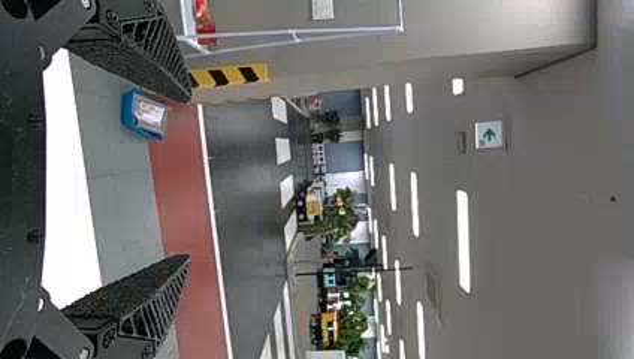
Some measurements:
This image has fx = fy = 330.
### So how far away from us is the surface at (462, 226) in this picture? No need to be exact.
Depth: 4.0 m.

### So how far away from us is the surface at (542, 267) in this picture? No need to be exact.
Depth: 2.5 m.

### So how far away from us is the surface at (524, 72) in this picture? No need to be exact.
Depth: 2.5 m.

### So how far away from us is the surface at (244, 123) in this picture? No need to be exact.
Depth: 4.4 m.

